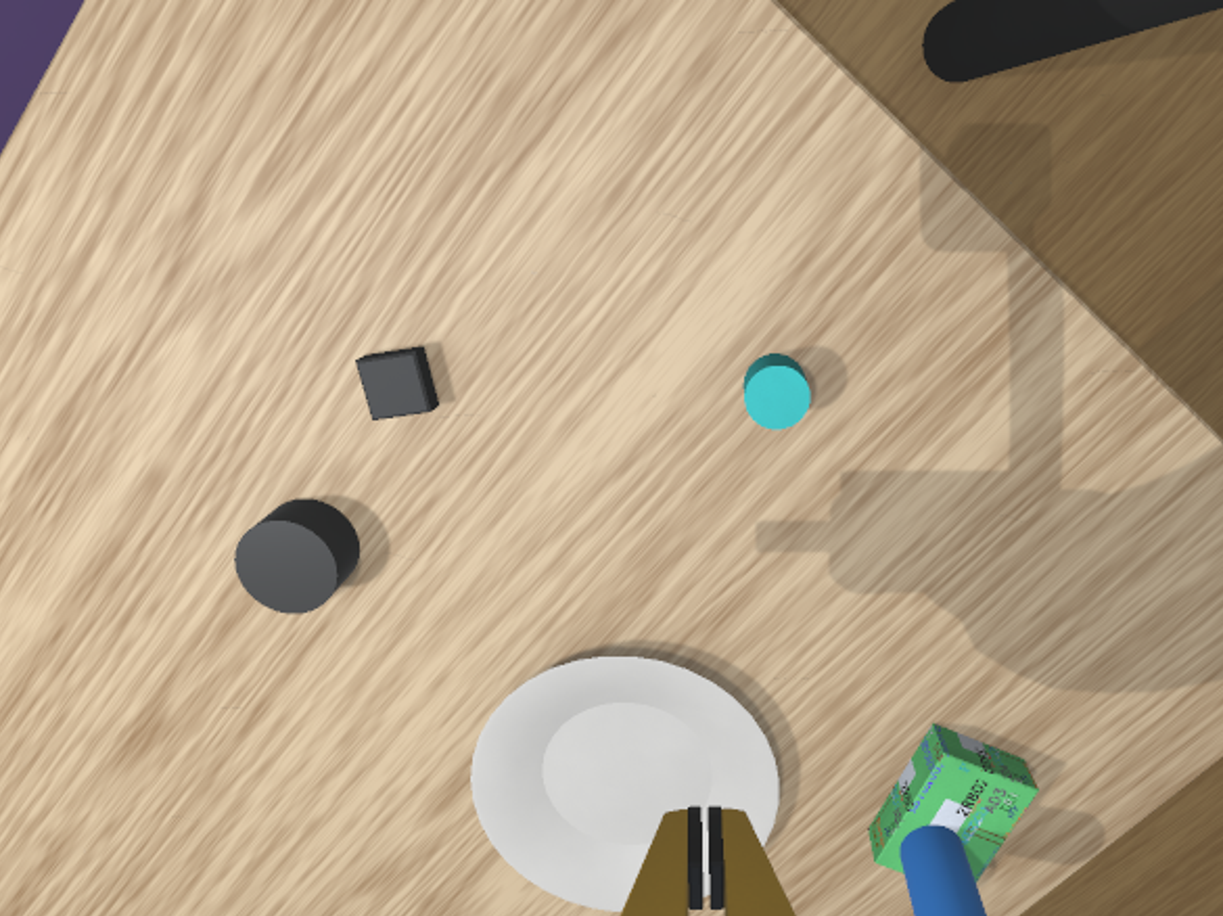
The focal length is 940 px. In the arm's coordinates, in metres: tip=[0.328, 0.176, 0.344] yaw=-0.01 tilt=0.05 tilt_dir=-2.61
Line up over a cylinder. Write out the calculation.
Cylinder: at (776, 392)
Going straight down, the gripper lands at: (720, 381)
Gap right in the image ≈ 0.027 m
Gap up in the image ≈ 0.000 m
Image right, in the arm's axes = (cos(yaw), sin(yaw)) = (cos(-0.01), sin(-0.01)) = (1.000, -0.010)
Image up, in the arm's axes = (-sin(yaw), cos(yaw)) = (0.010, 1.000)
Move = gap right * image right + gap up * image up = 0.027 * (1.000, -0.010) + 0.000 * (0.010, 1.000) = (0.027, 0.000) m
New position = tip + move = (0.328, 0.176) + (0.027, 0.000) = (0.355, 0.176) m
Length of the move = sqrt(0.027^2 + 0.000^2) = 0.027 m
Lined up already (within 0.02 m)? 0.027 >= 0.02, so no
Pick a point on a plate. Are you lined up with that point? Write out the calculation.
Plate: at (613, 772)
Going straight down, the gripper lands at: (720, 381)
Gap right in the image ≈ -0.066 m
Gap up in the image ≈ -0.229 m
Image right, in the arm's axes = (cos(yaw), sin(yaw)) = (cos(-0.01), sin(-0.01)) = (1.000, -0.010)
Image up, in the arm's axes = (-sin(yaw), cos(yaw)) = (0.010, 1.000)
Move = gap right * image right + gap up * image up = -0.066 * (1.000, -0.010) + (-0.229) * (0.010, 1.000) = (-0.068, -0.228) m
New position = tip + move = (0.328, 0.176) + (-0.068, -0.228) = (0.260, -0.052) m
Length of the move = sqrt((-0.068)^2 + (-0.228)^2) = 0.238 m
Lined up (within 0.02 m)? 0.238 >= 0.02, so no
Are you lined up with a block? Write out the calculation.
Block: at (398, 383)
Going straight down, the gripper lands at: (720, 381)
Gap right in the image ≈ -0.155 m
Gap up in the image ≈ 0.004 m
Image right, in the arm's axes = (cos(yaw), sin(yaw)) = (cos(-0.01), sin(-0.01)) = (1.000, -0.010)
Image up, in the arm's axes = (-sin(yaw), cos(yaw)) = (0.010, 1.000)
Move = gap right * image right + gap up * image up = -0.155 * (1.000, -0.010) + 0.004 * (0.010, 1.000) = (-0.155, 0.006) m
New position = tip + move = (0.328, 0.176) + (-0.155, 0.006) = (0.173, 0.182) m
Length of the move = sqrt((-0.155)^2 + 0.006^2) = 0.155 m
Lined up (within 0.02 m)? 0.155 >= 0.02, so no
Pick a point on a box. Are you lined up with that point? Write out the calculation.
Box: at (954, 797)
Going straight down, the gripper lands at: (720, 381)
Gap right in the image ≈ 0.124 m
Gap up in the image ≈ -0.227 m
Image right, in the arm's axes = (cos(yaw), sin(yaw)) = (cos(-0.01), sin(-0.01)) = (1.000, -0.010)
Image up, in the arm's axes = (-sin(yaw), cos(yaw)) = (0.010, 1.000)
Move = gap right * image right + gap up * image up = 0.124 * (1.000, -0.010) + (-0.227) * (0.010, 1.000) = (0.122, -0.228) m
New position = tip + move = (0.328, 0.176) + (0.122, -0.228) = (0.450, -0.052) m
Length of the move = sqrt(0.122^2 + (-0.228)^2) = 0.259 m
Lined up (within 0.02 m)? 0.259 >= 0.02, so no
